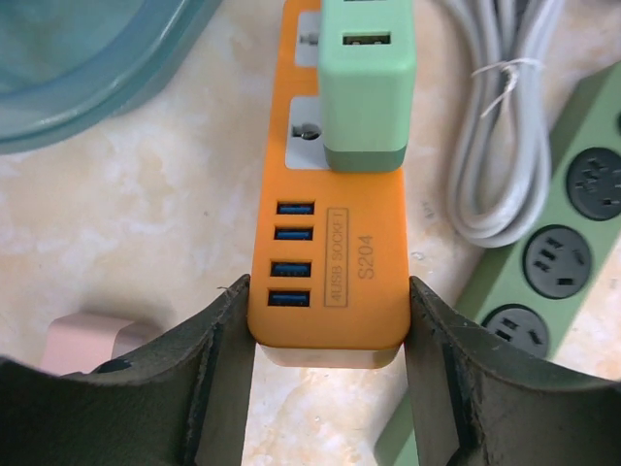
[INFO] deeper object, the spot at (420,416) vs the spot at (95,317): The spot at (95,317)
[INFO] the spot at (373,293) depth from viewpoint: 123 mm
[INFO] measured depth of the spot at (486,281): 206 mm
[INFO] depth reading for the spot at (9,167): 220 mm
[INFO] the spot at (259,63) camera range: 224 mm
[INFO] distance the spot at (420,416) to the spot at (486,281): 112 mm
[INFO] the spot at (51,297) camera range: 220 mm
